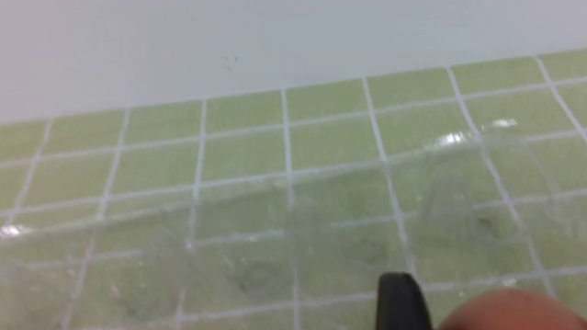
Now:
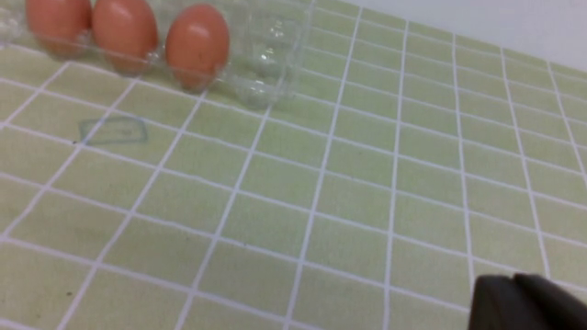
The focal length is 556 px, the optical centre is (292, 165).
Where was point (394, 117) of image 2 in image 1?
out of view
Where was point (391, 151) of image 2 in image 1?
out of view
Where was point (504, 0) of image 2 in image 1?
out of view
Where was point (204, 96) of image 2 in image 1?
out of view
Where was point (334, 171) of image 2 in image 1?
out of view
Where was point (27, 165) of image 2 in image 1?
out of view
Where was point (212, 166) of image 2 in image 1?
out of view
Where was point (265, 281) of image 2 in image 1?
out of view
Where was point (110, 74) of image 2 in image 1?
out of view
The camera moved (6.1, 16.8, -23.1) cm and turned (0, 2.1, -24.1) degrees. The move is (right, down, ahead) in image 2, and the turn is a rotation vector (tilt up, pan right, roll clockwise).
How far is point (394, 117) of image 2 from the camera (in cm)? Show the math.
Same point in image 1: out of view, so can't triangulate
Depth: about 43.4 cm
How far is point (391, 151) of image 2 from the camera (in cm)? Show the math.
Same point in image 1: out of view, so can't triangulate
Depth: about 40.0 cm
